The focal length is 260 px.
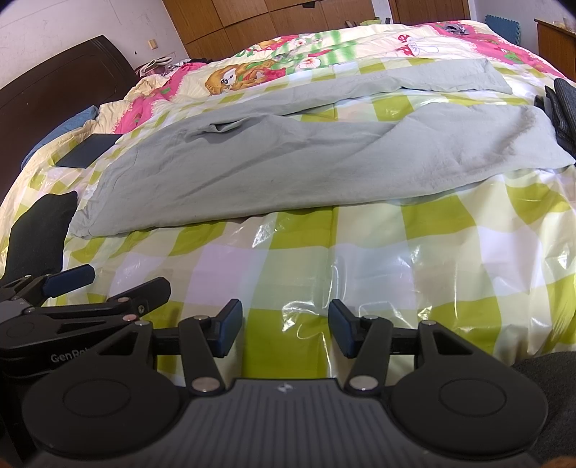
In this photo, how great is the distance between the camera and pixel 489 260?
0.458 ft

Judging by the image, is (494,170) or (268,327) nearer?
(268,327)

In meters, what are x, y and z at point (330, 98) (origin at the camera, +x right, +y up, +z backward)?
(0.074, 0.222, -0.376)

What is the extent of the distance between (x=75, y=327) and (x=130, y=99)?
119.1cm

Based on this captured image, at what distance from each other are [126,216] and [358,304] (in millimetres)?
320

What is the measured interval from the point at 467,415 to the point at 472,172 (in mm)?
235

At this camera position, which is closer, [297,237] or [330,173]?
[297,237]

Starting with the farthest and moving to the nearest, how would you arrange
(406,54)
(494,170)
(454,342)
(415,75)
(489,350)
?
(406,54), (415,75), (494,170), (489,350), (454,342)

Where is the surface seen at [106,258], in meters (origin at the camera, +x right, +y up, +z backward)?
(-0.223, -0.022, -0.286)

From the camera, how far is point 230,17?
1.623m

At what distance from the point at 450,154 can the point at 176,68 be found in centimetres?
153.8

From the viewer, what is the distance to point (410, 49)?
48.5cm

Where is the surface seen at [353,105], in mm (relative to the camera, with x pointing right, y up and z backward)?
(104, 201, -356)

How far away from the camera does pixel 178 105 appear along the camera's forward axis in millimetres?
642

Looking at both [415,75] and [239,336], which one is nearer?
[239,336]

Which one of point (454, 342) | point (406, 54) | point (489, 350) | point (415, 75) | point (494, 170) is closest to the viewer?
point (454, 342)

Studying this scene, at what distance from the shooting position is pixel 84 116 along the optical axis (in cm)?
74.4

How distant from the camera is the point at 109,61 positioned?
1021 mm

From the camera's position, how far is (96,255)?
0.303 metres

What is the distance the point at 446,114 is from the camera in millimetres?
256

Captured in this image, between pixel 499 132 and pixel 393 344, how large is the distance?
1.005 ft

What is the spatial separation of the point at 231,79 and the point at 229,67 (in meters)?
0.099

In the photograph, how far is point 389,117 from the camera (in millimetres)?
311
